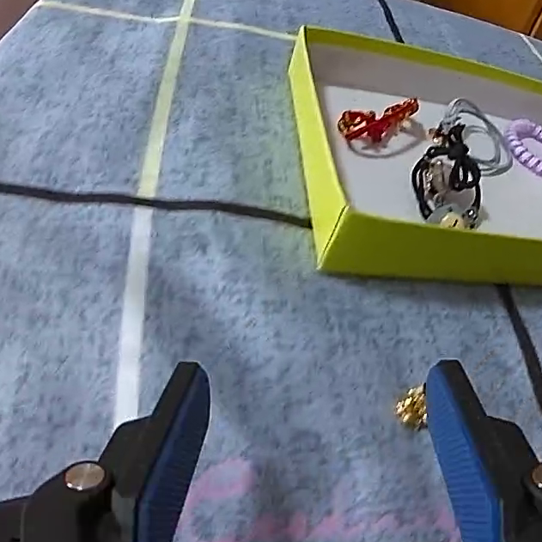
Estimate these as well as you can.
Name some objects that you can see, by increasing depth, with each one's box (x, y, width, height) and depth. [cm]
1. black hair tie: [411, 124, 70, 104], 24.6 cm
2. red hair tie: [337, 98, 82, 47], 26.4 cm

